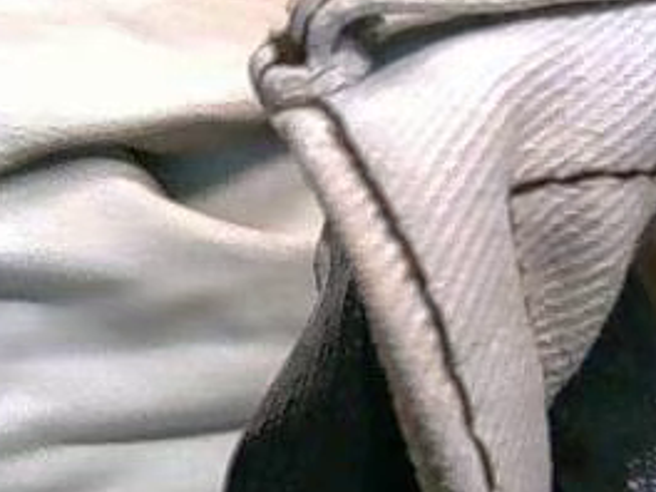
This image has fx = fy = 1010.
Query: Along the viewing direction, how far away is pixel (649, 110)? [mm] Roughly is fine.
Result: Roughly 61 millimeters from the viewpoint.
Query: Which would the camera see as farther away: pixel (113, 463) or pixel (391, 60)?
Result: Probably pixel (113, 463).
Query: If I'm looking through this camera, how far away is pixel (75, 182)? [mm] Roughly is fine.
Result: I'd say 193 millimeters.
